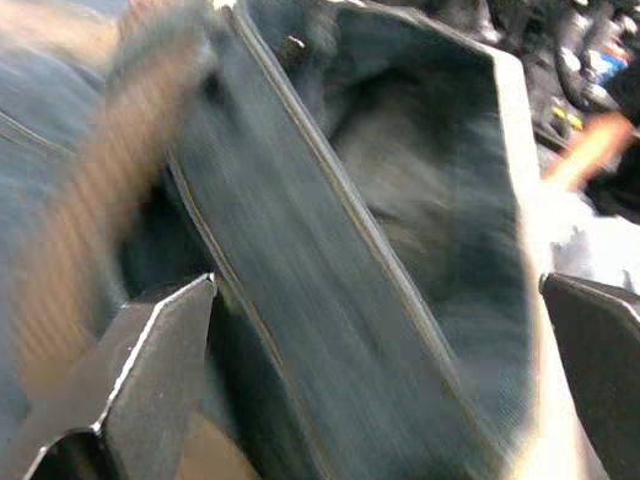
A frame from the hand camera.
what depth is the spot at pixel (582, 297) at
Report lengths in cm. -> roughly 8.9cm
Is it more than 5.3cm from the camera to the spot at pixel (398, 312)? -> yes
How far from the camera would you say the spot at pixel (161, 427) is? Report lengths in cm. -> roughly 7.4cm
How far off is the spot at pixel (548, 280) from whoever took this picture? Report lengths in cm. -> roughly 10.4cm
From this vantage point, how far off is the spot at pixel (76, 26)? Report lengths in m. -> roughly 0.361m
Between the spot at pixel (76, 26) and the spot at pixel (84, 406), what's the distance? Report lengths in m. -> roughly 0.377m
